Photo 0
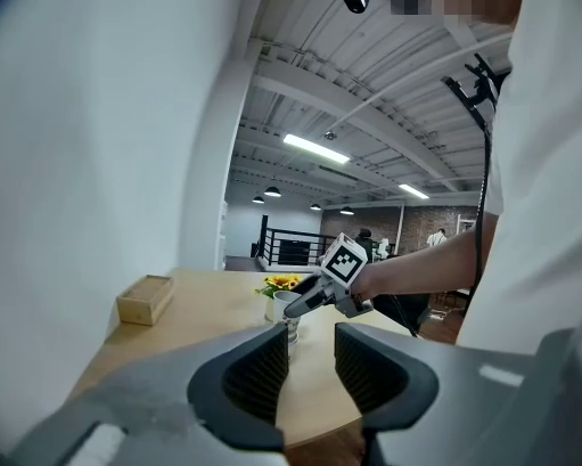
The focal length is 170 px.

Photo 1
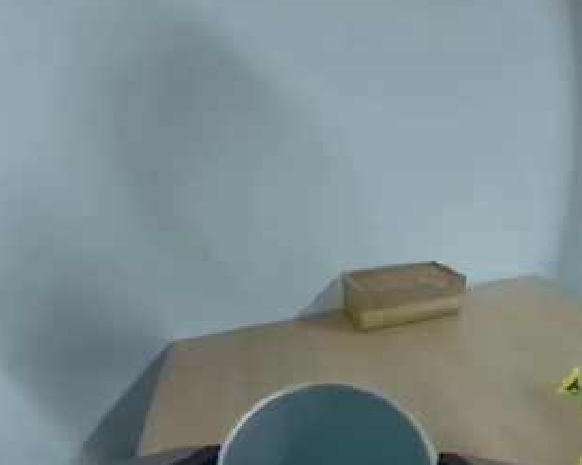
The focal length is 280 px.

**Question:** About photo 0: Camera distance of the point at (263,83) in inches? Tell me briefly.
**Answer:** 55.2 in, roughly.

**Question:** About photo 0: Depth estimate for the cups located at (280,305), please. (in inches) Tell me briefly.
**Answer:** The cups located at (280,305) sits about 13.3 in away.

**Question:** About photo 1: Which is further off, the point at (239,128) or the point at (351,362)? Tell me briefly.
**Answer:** Farther: the point at (239,128)

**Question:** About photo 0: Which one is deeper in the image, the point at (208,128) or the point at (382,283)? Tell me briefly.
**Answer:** The point at (208,128) is the farther one.

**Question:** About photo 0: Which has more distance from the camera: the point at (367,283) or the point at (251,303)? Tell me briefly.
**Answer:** The point at (251,303), by depth.

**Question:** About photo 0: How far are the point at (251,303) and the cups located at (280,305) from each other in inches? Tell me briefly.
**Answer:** Estimated: 15.9 in.

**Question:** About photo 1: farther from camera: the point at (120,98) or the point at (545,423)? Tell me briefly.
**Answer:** The point at (120,98) is the more distant one.

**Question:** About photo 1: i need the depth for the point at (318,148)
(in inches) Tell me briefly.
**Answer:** Depth: 20.7 in.

